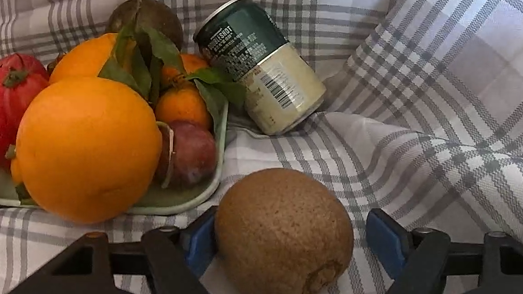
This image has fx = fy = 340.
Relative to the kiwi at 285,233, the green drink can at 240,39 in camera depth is farther.
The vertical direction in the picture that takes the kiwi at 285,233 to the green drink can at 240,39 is up.
